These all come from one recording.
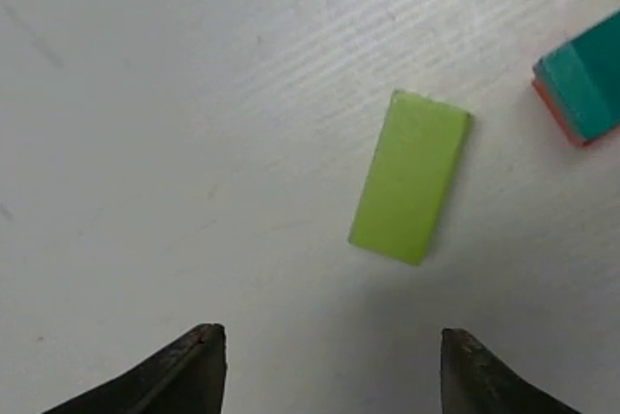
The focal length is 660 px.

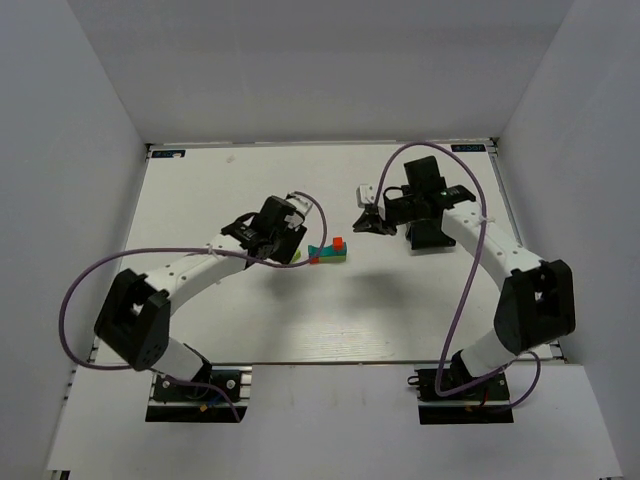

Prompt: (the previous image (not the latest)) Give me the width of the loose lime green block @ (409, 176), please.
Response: 25 mm

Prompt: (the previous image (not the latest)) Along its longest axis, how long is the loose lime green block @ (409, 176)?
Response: 49 mm

